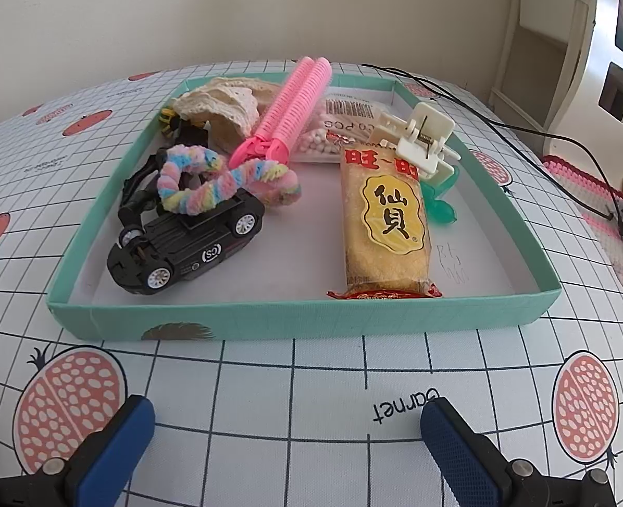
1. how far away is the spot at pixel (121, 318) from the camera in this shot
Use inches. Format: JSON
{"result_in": 4.0}
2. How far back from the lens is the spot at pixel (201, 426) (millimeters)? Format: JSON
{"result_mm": 97}
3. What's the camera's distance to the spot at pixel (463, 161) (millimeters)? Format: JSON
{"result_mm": 202}
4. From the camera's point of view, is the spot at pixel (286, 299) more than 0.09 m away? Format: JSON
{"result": true}
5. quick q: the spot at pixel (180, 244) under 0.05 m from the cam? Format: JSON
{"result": false}
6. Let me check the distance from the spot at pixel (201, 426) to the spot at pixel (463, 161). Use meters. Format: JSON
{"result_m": 0.220}
